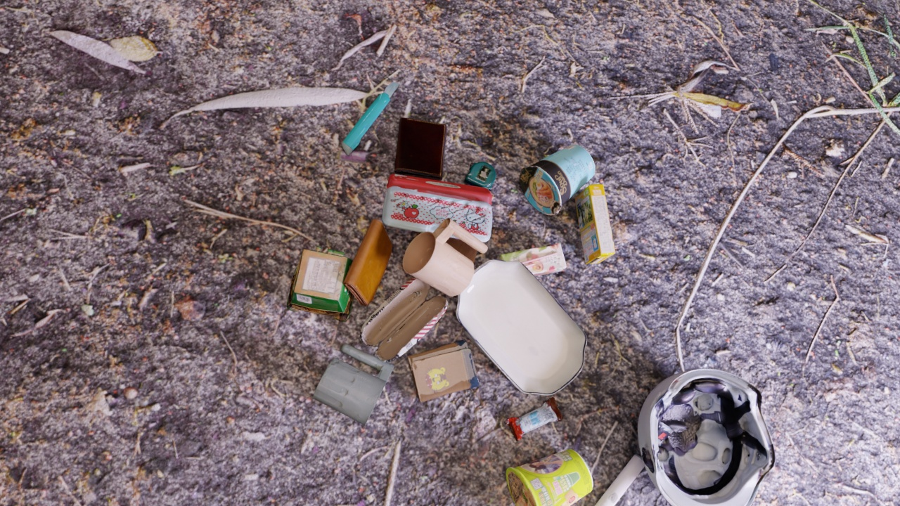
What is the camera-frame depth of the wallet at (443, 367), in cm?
117.6
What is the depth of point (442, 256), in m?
1.107
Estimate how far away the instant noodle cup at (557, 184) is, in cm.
125.9
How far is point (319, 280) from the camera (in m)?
1.090
